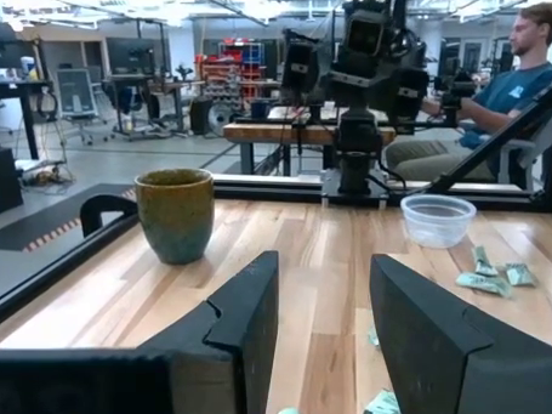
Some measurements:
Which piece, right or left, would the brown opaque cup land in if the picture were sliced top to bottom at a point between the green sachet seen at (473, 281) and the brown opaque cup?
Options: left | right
left
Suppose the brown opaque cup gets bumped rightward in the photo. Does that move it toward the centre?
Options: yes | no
yes
